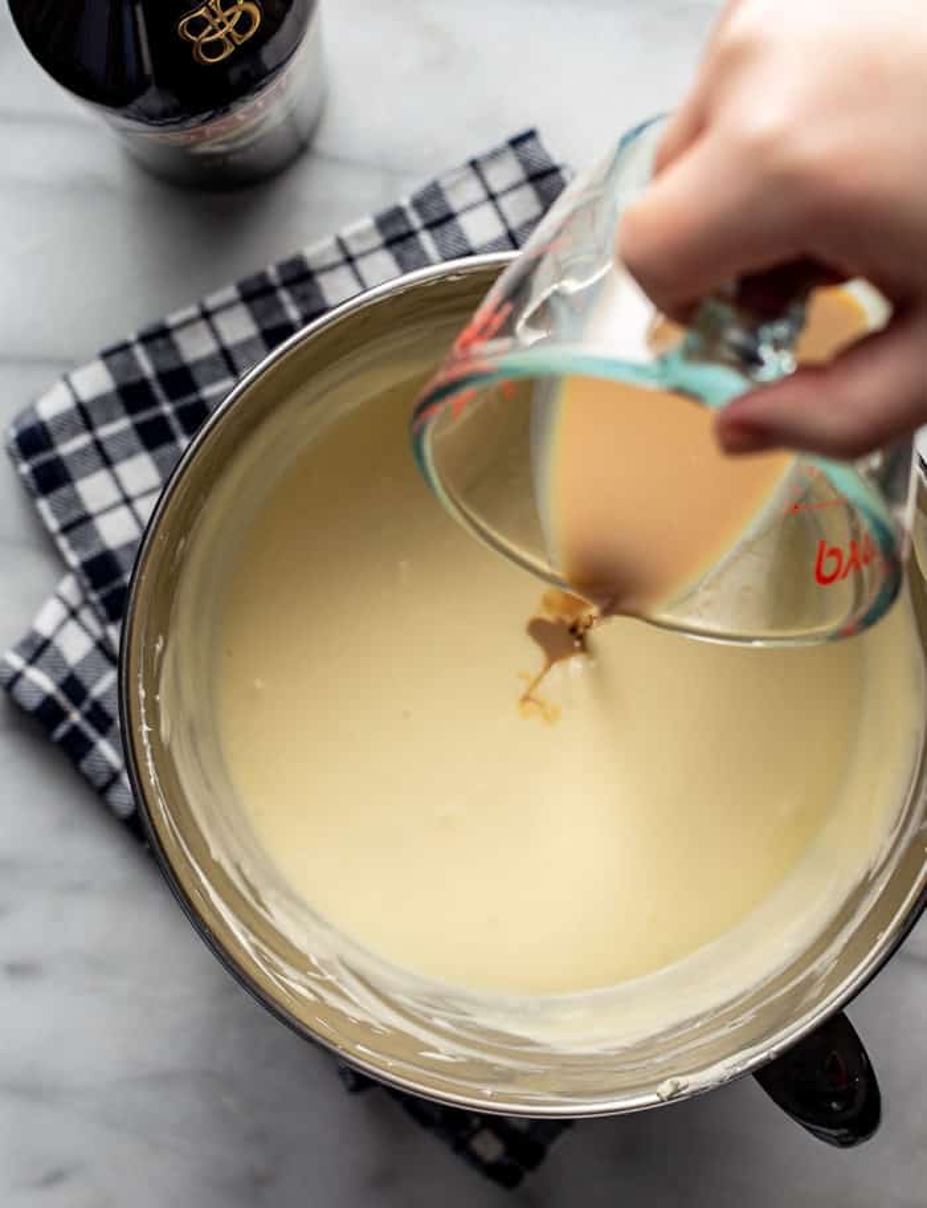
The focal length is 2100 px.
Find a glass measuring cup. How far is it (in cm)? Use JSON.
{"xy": [666, 502], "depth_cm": 40.6}
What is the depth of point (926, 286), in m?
0.299
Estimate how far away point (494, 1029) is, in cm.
46.4
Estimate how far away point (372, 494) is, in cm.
46.8
